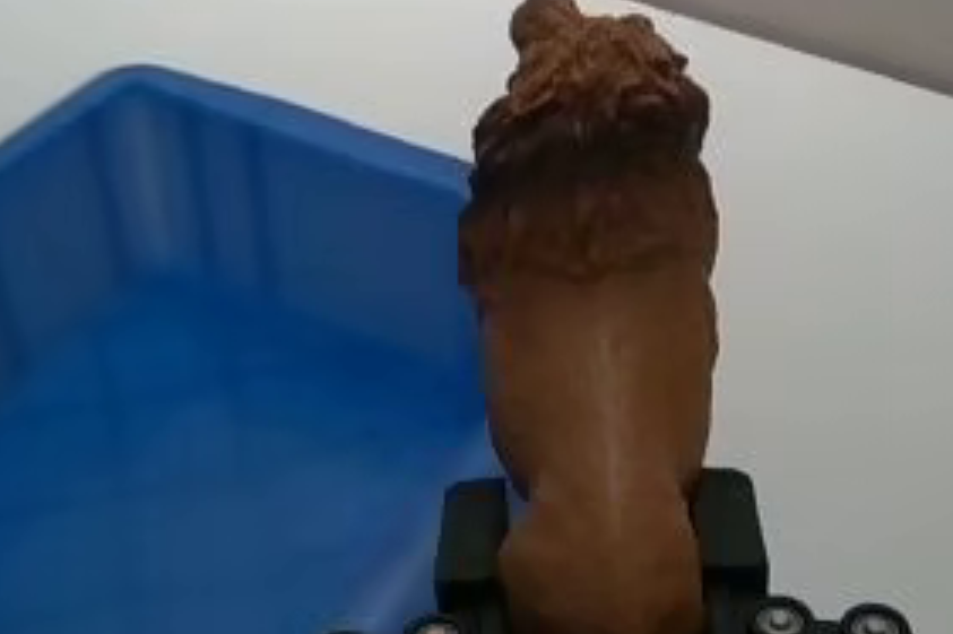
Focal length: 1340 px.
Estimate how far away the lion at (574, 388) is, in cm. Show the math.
Real span ≈ 2.7 cm
Edges: (486, 388), (710, 388)
Apparent span = 710 - 486 = 224 px
Depth = focal length × real span / apparent span = 1340 × 2.7 / 224 = 16.2 cm
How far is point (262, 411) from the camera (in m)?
0.38
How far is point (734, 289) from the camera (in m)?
0.45
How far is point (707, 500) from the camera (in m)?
0.16
